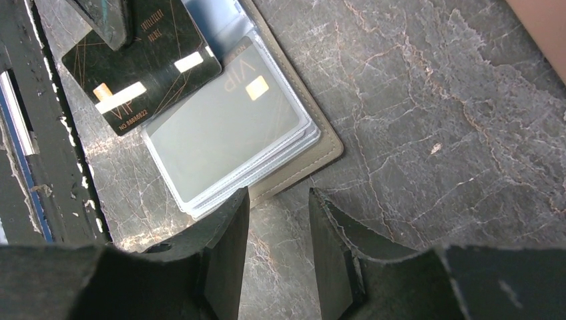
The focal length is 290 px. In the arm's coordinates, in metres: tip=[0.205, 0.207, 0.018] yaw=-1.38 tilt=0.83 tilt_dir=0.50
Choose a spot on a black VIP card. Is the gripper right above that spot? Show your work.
Black VIP card: at (134, 79)
Going straight down, the gripper lands at: (283, 190)
Offset right in the image ≈ -0.081 m
Offset up in the image ≈ 0.060 m
Image right, in the arm's axes = (cos(yaw), sin(yaw)) = (cos(-1.38), sin(-1.38)) = (0.190, -0.982)
Image up, in the arm's axes = (-sin(yaw), cos(yaw)) = (0.982, 0.190)
Move = offset right · image right + offset up · image up = -0.081 · (0.190, -0.982) + 0.060 · (0.982, 0.190) = (0.044, 0.091) m
Target = tip + move = (0.205, 0.207) + (0.044, 0.091) = (0.249, 0.298) m
Distance to move = √(0.044² + 0.091²) = 0.101 m
Lined up (within 0.02 m)? 0.101 ≥ 0.02, so no
